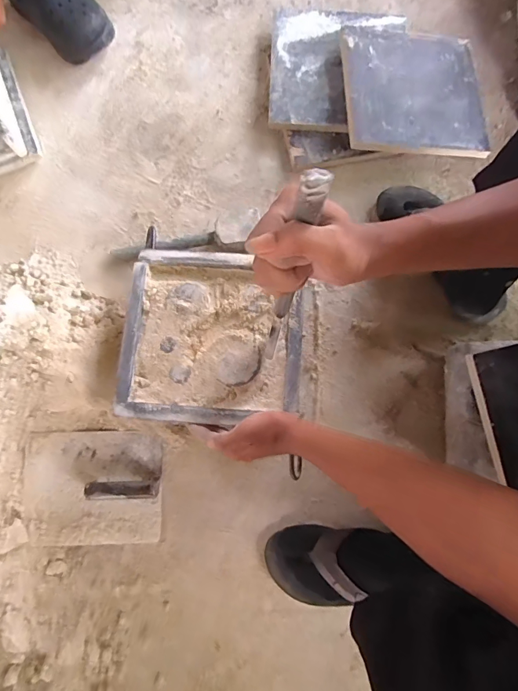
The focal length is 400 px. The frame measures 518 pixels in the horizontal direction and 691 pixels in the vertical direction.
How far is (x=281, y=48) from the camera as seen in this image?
74.0 centimetres

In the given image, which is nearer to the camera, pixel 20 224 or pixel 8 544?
pixel 8 544

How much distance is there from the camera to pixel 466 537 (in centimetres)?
27.5

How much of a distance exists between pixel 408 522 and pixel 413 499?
0.059ft

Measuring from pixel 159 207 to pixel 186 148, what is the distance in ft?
0.399

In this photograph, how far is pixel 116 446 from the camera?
62.5 cm

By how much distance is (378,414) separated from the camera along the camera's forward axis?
632 millimetres

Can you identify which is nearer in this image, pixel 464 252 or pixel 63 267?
pixel 464 252

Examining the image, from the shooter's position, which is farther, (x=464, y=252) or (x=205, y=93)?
(x=205, y=93)

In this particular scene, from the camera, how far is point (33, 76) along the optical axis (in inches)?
29.16

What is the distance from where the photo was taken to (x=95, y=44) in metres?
0.712

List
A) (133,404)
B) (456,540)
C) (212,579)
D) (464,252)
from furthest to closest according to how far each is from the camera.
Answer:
(212,579) > (133,404) > (464,252) > (456,540)

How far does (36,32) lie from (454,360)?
0.937 metres

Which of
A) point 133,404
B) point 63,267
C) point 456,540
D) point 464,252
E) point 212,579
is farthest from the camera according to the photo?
point 63,267

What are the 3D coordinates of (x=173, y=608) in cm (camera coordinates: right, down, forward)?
(-12.5, 38.4, 57.7)

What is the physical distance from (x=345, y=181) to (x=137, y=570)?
0.710 meters

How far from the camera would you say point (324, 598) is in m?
0.559

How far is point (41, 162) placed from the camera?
2.363 ft

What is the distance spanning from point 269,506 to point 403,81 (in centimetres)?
75.5

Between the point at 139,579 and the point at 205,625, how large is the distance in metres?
0.118

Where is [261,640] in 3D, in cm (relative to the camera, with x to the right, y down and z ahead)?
(0.3, 42.9, 57.2)

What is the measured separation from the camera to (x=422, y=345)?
0.656 metres

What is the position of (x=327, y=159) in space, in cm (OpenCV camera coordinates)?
(11.8, -32.0, 69.8)
